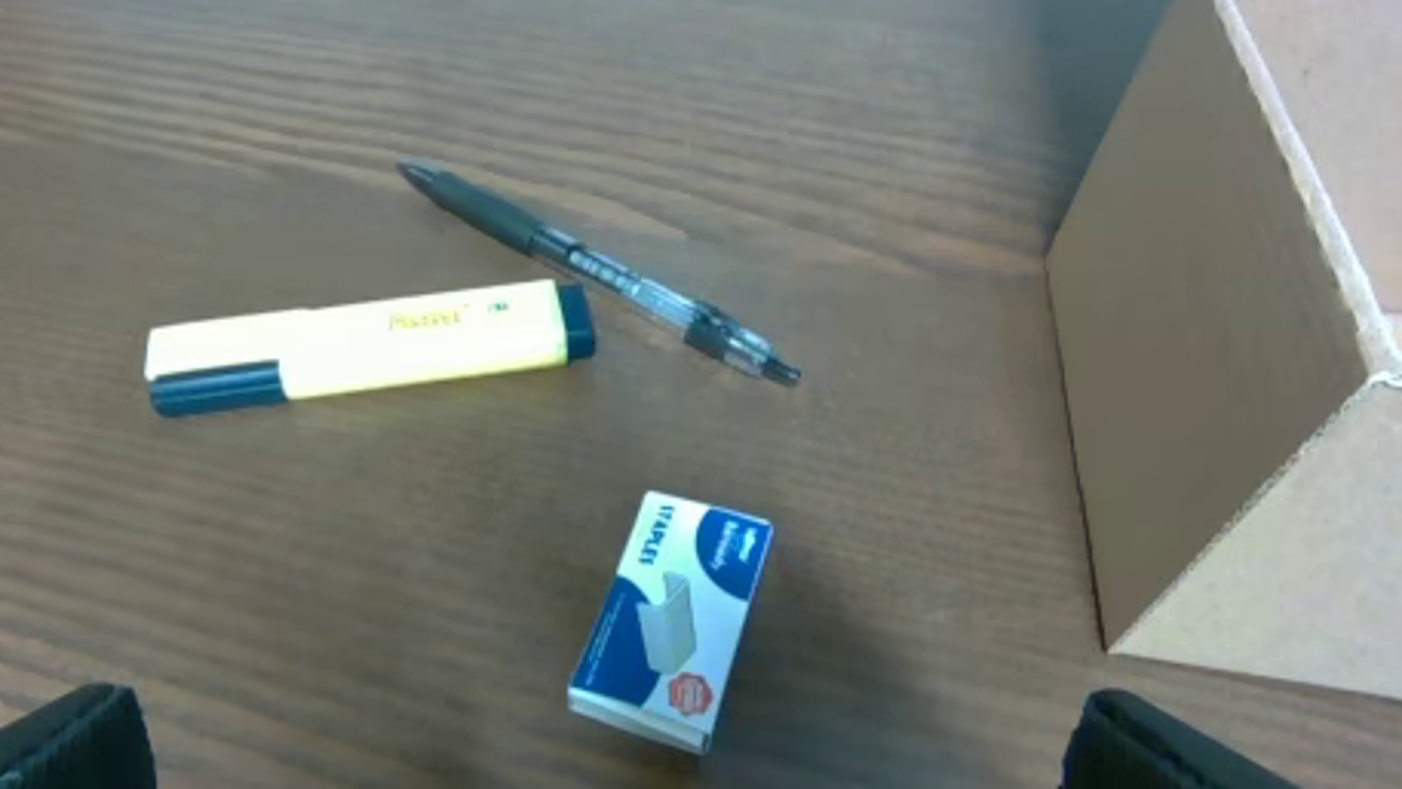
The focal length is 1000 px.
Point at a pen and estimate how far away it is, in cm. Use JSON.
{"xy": [719, 339], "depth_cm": 27.7}
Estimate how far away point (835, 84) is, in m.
0.364
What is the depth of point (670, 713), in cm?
20.1
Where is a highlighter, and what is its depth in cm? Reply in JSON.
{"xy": [280, 357], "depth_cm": 25.8}
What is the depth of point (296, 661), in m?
0.222
